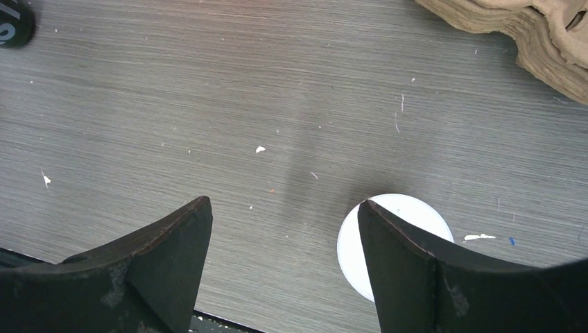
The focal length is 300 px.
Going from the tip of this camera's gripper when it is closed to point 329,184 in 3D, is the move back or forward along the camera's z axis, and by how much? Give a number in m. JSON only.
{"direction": "forward", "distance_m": 0.162}

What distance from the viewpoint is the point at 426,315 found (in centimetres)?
7.8

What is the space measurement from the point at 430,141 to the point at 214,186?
230mm

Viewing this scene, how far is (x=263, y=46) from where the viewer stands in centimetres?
32.6

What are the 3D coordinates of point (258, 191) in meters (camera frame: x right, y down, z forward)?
(-0.034, 0.023, 0.324)

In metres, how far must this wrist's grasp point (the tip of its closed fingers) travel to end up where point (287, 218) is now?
0.172

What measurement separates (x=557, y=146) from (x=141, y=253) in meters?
0.349

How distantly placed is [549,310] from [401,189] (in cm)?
26.2

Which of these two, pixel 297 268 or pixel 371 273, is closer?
pixel 371 273

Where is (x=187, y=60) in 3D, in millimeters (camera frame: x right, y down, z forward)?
(-118, -125, 342)

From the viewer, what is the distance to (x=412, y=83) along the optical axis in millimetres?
298

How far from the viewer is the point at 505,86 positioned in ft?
0.928

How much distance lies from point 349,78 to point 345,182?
4.20 inches

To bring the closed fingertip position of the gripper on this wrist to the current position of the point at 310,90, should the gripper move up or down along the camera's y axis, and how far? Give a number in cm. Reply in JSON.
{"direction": "up", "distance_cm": 10.2}

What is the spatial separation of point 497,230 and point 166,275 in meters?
0.302

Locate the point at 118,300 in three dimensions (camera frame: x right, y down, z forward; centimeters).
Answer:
(-4.0, 3.0, 6.9)

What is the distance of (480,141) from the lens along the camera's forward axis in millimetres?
286

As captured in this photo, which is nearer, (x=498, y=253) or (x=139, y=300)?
(x=139, y=300)

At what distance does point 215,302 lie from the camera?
0.331m

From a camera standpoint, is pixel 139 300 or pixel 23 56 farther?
pixel 23 56

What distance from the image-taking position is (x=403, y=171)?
298 mm

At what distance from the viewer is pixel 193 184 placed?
338 millimetres

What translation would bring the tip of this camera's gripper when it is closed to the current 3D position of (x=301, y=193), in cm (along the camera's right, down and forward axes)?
(1.4, 0.6, 16.7)

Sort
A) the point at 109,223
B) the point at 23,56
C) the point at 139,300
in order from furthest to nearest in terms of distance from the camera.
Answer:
the point at 23,56 > the point at 109,223 > the point at 139,300

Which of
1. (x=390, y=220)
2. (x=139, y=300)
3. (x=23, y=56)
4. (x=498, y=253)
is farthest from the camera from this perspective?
(x=23, y=56)

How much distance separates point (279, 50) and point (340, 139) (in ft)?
0.380

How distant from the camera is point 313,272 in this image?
12.29 inches
